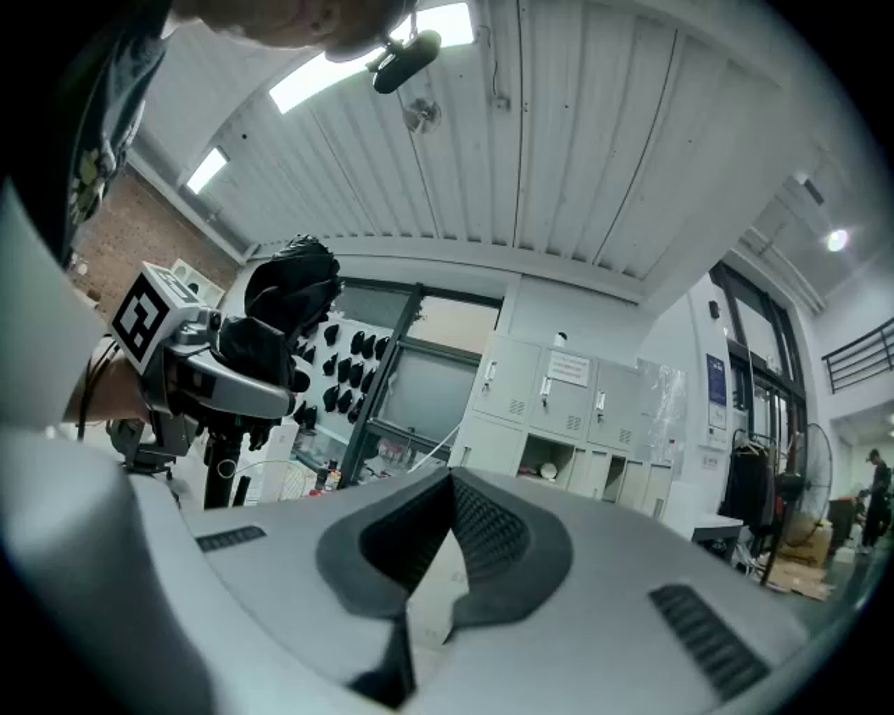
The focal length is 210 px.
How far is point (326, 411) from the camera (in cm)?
193.7
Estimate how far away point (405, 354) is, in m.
2.01
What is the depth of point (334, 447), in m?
1.86
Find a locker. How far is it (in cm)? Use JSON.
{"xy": [510, 363], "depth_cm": 106.2}
